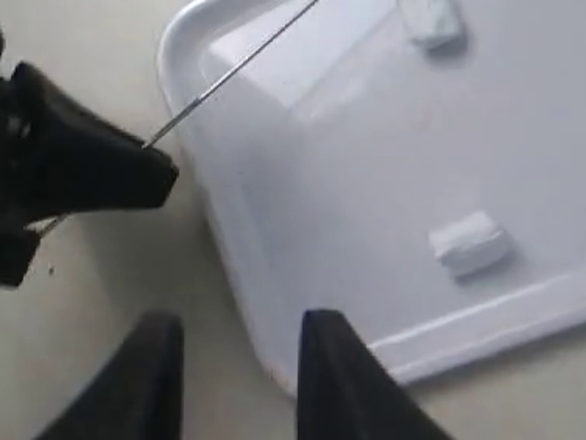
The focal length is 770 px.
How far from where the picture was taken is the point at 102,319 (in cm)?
36.9

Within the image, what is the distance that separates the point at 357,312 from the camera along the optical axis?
331 mm

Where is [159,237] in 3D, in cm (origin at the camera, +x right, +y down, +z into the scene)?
(-6.4, 0.9, 36.5)

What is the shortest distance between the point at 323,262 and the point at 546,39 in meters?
0.13

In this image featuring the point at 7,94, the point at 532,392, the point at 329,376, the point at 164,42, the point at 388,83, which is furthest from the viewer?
the point at 164,42

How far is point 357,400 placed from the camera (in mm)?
92

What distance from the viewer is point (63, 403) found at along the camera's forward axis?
37.0cm

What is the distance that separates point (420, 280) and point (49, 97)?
0.17m

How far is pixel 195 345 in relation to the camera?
0.35 metres

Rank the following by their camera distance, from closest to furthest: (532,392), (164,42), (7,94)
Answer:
1. (7,94)
2. (532,392)
3. (164,42)

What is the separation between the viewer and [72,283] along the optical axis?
376 millimetres

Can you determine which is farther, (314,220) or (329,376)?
(314,220)

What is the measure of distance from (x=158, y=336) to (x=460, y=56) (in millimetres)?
257

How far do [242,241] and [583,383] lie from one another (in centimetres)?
14.8

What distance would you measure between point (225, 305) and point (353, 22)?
0.462 feet

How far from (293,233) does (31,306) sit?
0.14m

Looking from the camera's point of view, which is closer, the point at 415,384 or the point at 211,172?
the point at 415,384

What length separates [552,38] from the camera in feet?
1.05

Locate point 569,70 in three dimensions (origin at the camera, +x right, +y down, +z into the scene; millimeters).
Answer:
(111, -60, 316)

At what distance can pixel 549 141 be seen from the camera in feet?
1.03

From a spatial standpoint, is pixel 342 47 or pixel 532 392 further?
pixel 342 47

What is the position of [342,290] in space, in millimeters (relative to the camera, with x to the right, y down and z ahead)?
(21, 30, 334)

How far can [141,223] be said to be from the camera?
0.37 meters
